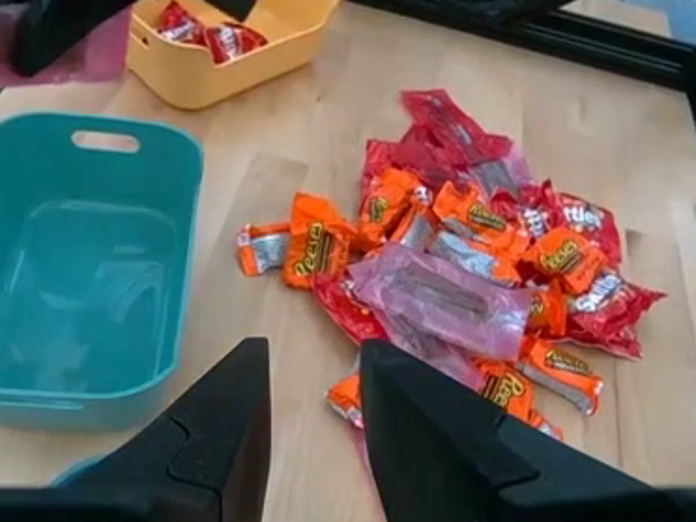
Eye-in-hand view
To spot the teal bowl at (49, 294) near the beginning of an edge-to-edge sweep of the photo, should the sweep begin at the right or left edge?
A: left B: right
A
After turning this image 90 degrees to the left, is the teal bowl at (49, 294) in the bottom or top half?
A: top B: bottom
B
